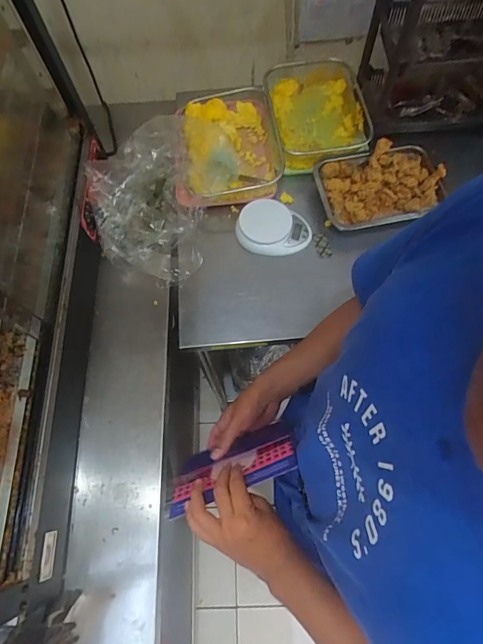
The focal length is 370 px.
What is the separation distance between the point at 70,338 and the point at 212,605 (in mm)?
1078

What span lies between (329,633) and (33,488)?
41.9 centimetres

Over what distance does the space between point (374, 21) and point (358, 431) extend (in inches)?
32.90

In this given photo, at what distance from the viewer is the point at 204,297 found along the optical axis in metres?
0.734

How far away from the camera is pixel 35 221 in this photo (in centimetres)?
75.1

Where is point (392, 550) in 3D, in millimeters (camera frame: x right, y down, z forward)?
(95, 144, 234)

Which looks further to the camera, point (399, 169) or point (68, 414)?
point (399, 169)

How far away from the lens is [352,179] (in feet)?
2.546

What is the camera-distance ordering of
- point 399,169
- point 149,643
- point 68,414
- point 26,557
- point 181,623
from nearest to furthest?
1. point 26,557
2. point 149,643
3. point 68,414
4. point 399,169
5. point 181,623

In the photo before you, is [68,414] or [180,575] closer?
[68,414]

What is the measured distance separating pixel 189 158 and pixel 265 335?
414 mm

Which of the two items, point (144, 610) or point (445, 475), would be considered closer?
point (445, 475)

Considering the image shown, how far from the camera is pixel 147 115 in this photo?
3.632ft

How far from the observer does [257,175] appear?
81.4cm

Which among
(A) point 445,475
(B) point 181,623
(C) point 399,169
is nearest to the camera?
(A) point 445,475

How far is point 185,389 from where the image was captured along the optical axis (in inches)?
56.82

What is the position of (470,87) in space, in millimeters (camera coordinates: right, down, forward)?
(441, -452, 718)

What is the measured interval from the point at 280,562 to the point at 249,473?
0.103m

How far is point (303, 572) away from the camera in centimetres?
40.3

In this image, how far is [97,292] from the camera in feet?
2.622

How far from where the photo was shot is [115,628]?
0.574 m

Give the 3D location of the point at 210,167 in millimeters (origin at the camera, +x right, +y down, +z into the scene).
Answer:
(-60, -302, 727)

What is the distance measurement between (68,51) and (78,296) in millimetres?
921
